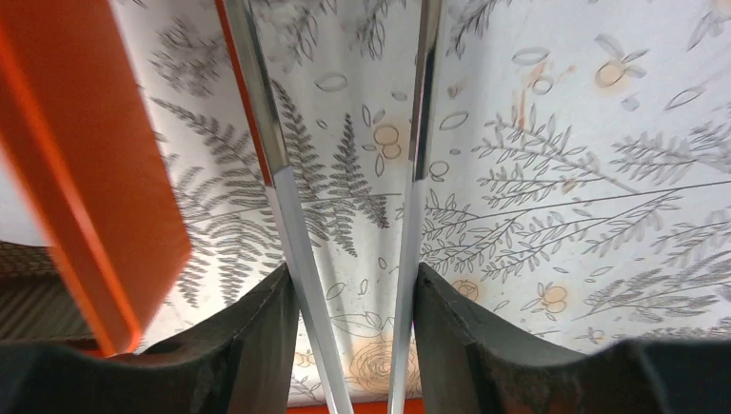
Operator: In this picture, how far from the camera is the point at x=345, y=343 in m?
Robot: 0.203 metres
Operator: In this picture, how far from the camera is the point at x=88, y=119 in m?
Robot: 0.114 metres
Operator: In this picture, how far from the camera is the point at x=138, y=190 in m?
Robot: 0.137 metres
